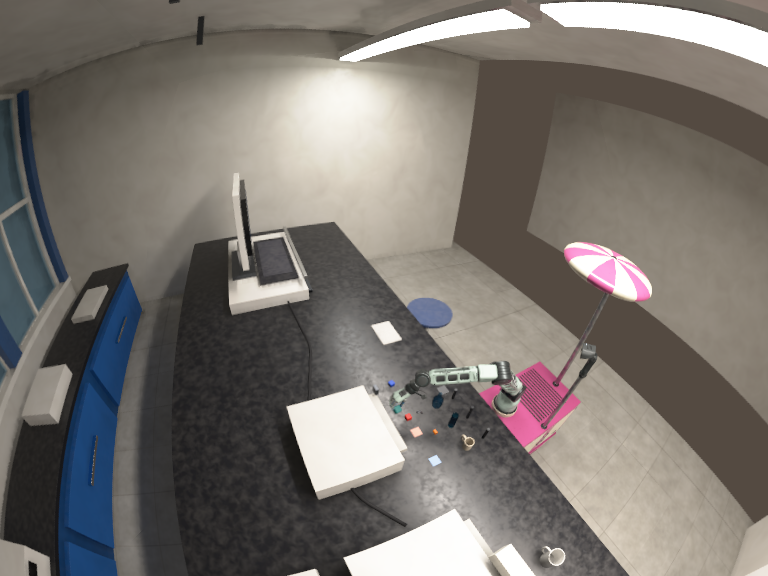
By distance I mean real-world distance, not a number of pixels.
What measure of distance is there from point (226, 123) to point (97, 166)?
1.75 meters

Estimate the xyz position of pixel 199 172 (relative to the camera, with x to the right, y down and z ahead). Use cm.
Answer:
(-221.7, -138.8, 299.5)

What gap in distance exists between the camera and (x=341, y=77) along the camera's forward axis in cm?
310.7

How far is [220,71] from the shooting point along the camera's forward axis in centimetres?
245.6

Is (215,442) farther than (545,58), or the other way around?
(545,58)

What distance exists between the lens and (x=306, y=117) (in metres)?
3.23

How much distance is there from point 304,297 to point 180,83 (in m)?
2.88

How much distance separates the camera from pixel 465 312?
3837mm

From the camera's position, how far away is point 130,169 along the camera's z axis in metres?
2.52

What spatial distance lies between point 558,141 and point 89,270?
28.456 feet

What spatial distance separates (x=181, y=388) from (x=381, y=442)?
1.30m

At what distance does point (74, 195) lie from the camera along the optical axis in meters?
2.22

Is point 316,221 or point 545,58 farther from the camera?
point 316,221

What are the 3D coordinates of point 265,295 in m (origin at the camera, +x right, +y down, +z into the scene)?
(-0.946, 0.060, 2.296)

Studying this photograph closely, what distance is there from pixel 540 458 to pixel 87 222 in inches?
222.91

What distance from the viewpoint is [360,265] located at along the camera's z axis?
2996 millimetres

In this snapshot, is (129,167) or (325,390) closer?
(325,390)

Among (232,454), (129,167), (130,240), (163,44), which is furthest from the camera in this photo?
(130,240)

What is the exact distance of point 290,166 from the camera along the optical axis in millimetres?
3496

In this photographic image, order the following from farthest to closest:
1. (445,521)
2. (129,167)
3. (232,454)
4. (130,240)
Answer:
1. (130,240)
2. (129,167)
3. (232,454)
4. (445,521)

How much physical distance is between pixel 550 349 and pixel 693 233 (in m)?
3.52

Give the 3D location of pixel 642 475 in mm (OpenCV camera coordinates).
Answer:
(2515, 1824, 1770)

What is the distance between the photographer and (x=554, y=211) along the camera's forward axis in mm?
5846
